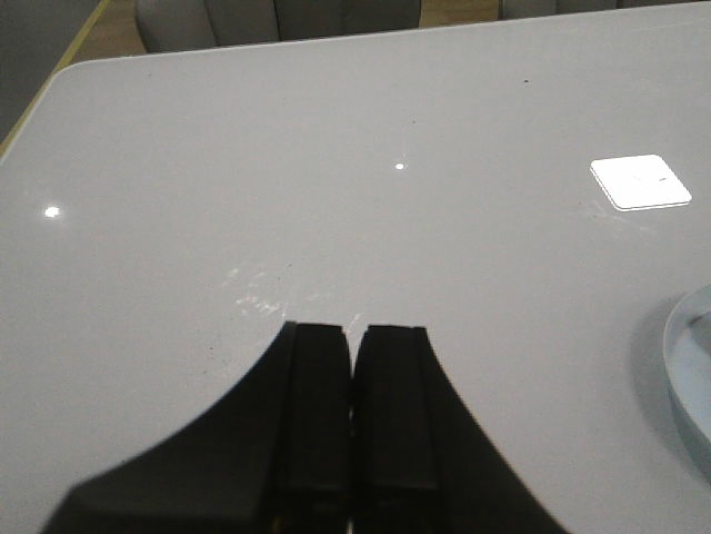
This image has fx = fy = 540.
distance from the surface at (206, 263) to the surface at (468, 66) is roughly 44.2 cm
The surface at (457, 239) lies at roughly 48.7 cm from the camera.
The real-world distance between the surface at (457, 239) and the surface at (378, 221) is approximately 7.6 cm.
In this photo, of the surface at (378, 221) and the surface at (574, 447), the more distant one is the surface at (378, 221).
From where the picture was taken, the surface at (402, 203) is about 53.0 cm away.
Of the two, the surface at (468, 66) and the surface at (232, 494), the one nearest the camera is the surface at (232, 494).
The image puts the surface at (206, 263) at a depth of 48.9 cm.
